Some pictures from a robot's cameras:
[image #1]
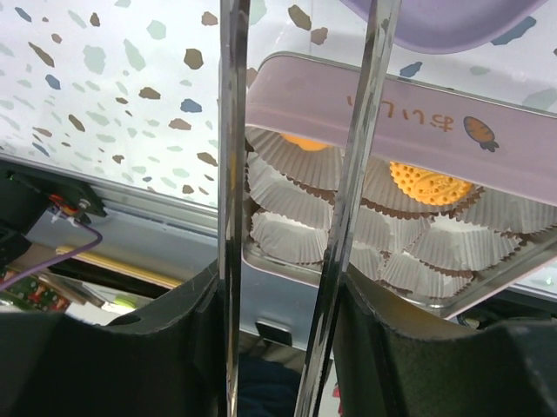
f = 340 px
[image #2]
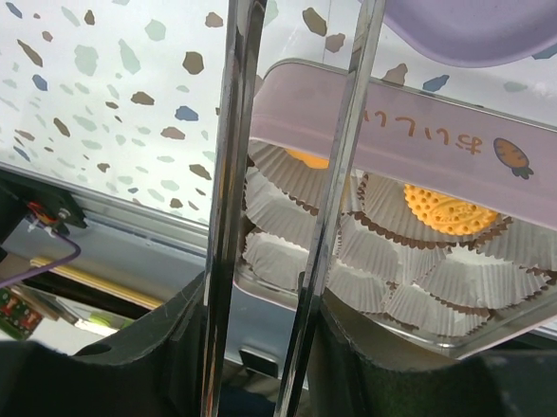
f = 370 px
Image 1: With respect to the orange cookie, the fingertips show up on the left side of the frame.
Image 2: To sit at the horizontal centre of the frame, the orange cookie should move left.
